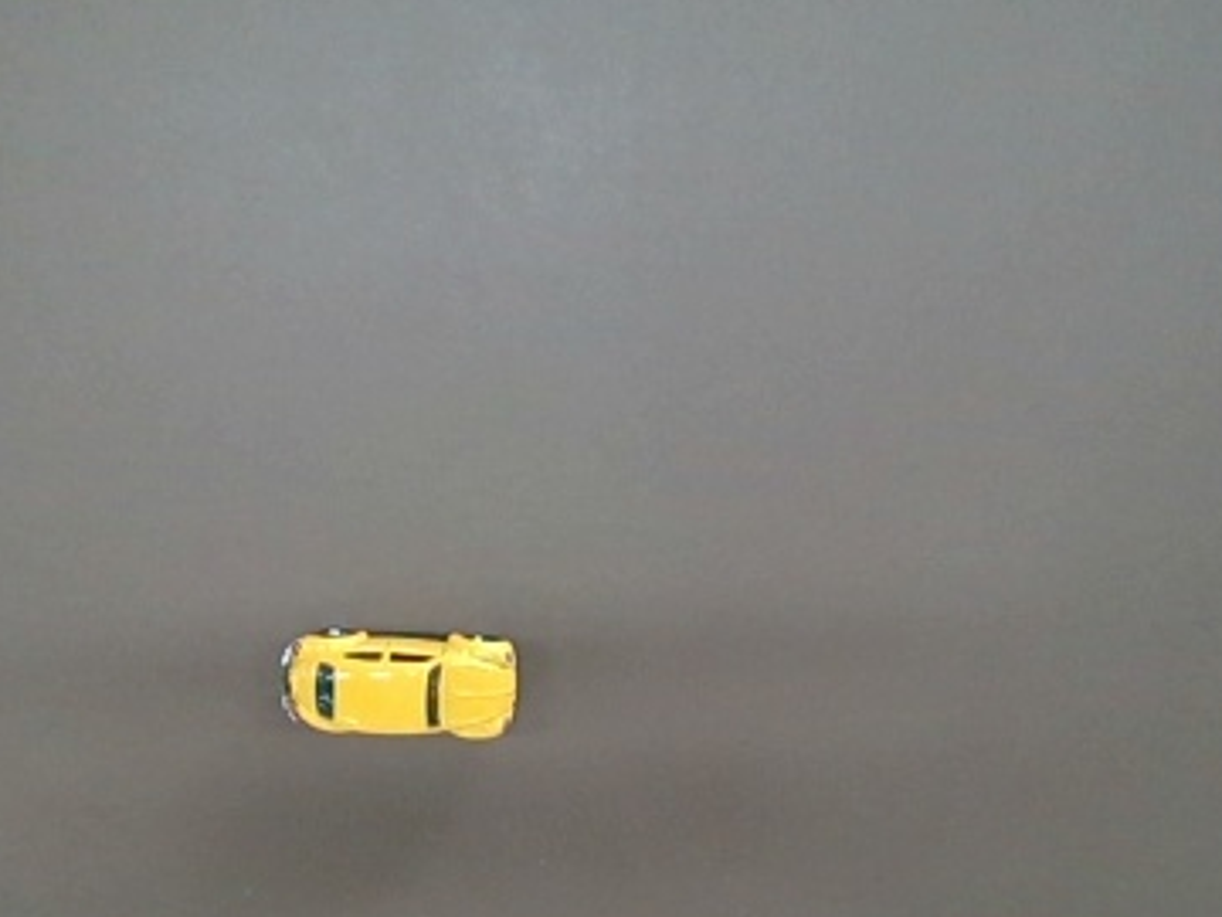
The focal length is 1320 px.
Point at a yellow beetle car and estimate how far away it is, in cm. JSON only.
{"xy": [358, 680], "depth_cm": 59.6}
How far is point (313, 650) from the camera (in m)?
0.609
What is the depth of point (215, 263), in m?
0.603
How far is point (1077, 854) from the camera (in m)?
0.639
